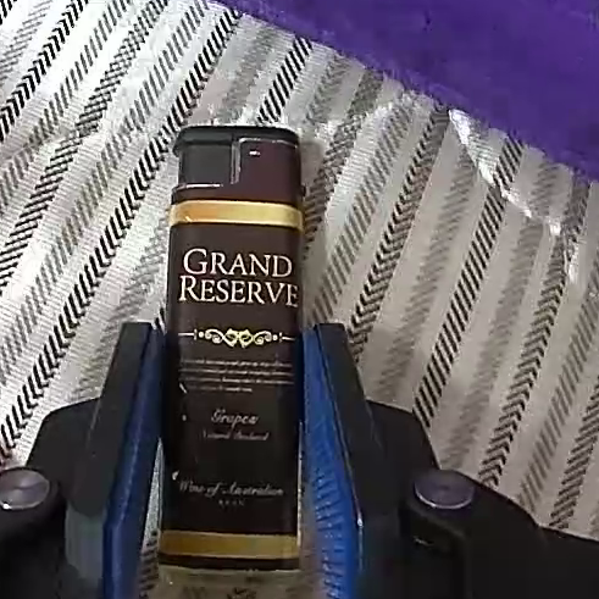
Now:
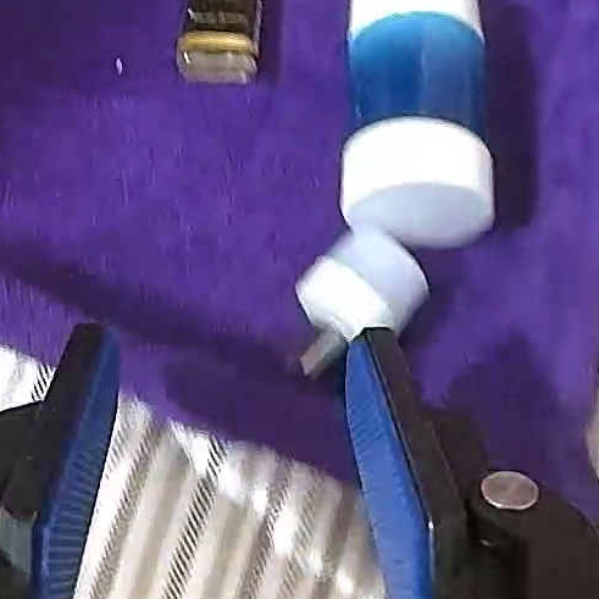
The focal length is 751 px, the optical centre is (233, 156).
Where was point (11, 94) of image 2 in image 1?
out of view
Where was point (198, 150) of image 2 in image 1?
out of view
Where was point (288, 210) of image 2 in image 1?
out of view
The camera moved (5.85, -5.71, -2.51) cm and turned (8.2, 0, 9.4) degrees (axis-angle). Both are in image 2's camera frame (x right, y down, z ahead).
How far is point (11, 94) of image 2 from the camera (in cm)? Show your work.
Same point in image 1: out of view, so can't triangulate
Depth: about 22.3 cm
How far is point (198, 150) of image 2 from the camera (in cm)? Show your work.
Same point in image 1: out of view, so can't triangulate
Depth: about 20.5 cm
